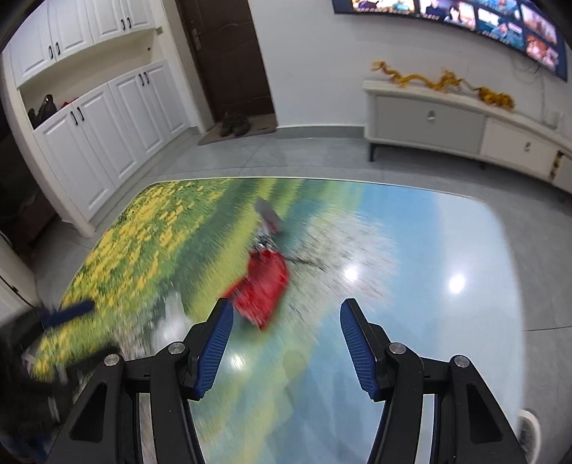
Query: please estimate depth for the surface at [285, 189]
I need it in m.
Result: approx. 0.284 metres
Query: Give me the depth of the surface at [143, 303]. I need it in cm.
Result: approx. 20.3 centimetres
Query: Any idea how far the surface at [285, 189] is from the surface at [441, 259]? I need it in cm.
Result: approx. 19.5 centimetres
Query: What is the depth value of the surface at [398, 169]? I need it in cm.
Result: approx. 105.4 centimetres
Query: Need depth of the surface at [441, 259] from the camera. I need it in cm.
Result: approx. 17.3 centimetres
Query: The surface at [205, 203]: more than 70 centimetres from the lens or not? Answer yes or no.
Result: no
